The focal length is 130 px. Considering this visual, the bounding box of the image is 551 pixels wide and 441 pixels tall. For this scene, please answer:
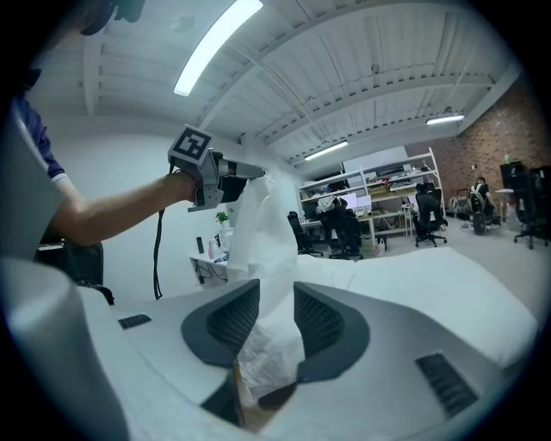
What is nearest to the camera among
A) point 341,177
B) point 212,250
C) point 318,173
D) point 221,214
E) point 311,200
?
point 212,250

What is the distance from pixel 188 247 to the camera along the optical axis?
1.47 m

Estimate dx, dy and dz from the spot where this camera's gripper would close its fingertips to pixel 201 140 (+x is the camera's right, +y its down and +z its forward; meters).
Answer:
(-0.123, -0.188, 0.079)

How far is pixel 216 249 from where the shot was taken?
1123 millimetres

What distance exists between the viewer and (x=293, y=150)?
3.51 metres

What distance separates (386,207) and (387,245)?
1.25 meters

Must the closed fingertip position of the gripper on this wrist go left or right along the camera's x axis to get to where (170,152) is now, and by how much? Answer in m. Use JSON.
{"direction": "left", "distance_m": 0.170}

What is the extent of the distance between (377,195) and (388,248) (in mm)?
1354

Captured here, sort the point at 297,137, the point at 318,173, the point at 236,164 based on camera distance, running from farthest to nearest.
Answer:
the point at 318,173, the point at 297,137, the point at 236,164

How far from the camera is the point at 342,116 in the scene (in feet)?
7.08

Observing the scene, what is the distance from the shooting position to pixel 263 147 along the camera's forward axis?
8.849 ft

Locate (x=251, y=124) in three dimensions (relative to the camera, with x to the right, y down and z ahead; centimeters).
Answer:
(-49.1, -183.5, 216.7)

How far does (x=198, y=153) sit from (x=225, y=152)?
2.38 meters

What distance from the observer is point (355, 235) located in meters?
1.82

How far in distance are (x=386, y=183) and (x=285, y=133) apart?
8.583 feet

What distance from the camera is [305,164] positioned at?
425.7 centimetres

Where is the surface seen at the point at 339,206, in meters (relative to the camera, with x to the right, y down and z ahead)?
(0.975, -0.196, 1.900)

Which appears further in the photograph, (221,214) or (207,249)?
(207,249)

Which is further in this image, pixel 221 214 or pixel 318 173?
pixel 318 173

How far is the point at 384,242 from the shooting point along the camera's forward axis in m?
2.01

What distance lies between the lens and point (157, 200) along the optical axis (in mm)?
184

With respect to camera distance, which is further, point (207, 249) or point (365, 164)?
point (365, 164)

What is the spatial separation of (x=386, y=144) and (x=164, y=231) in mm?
5177

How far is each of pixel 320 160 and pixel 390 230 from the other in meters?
2.92

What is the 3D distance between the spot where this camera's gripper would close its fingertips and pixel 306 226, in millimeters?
3488

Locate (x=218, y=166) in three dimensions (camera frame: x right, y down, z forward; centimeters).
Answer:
(-11.3, -10.0, 22.6)

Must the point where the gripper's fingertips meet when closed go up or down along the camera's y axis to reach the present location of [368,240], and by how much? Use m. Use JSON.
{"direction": "down", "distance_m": 0.428}
